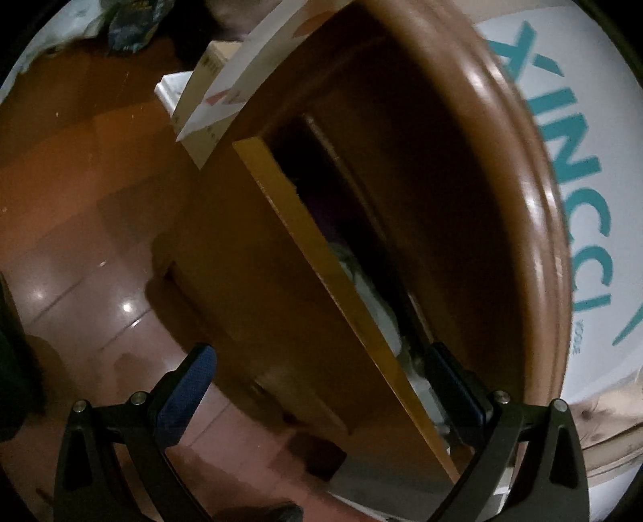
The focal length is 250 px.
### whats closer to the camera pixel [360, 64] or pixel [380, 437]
pixel [360, 64]

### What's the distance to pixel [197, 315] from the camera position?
40.7 cm

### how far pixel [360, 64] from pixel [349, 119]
2.6 cm

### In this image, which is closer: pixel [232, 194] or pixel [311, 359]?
pixel [232, 194]

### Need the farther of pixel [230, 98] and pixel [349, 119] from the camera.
pixel [230, 98]

